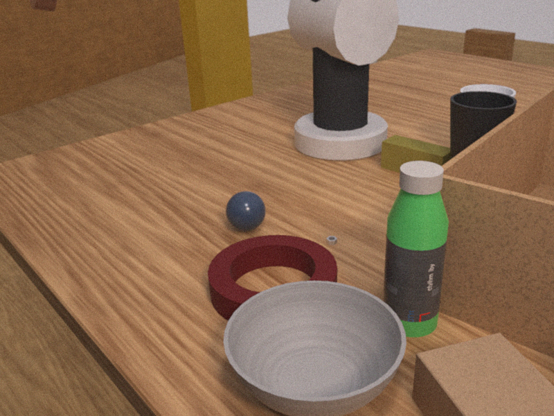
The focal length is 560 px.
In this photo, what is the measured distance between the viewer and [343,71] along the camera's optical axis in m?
0.731

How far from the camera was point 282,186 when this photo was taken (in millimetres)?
698

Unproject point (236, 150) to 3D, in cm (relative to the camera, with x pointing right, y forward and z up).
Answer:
(-5.9, 81.8, 8.4)

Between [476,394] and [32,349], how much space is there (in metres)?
1.506

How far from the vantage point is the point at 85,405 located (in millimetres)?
1378

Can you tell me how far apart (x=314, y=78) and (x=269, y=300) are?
1.384 ft

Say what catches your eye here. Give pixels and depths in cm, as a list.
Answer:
- bottle (416, 248): 40.3 cm
- bowl (314, 347): 42.6 cm
- ball (245, 211): 57.5 cm

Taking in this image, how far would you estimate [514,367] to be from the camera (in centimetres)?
34.9

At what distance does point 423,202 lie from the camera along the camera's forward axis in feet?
1.292

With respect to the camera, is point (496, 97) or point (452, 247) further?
point (496, 97)

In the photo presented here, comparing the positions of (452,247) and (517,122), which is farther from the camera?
(517,122)

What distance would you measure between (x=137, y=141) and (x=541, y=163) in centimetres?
57.1

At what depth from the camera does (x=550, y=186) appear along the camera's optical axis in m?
0.659

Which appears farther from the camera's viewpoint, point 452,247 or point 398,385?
point 452,247

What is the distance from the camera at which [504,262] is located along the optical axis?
0.409m

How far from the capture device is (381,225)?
0.600 metres

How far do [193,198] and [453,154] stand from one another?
0.307 meters

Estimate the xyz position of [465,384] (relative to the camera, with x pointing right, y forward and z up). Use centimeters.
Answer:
(11.4, 33.8, -10.6)
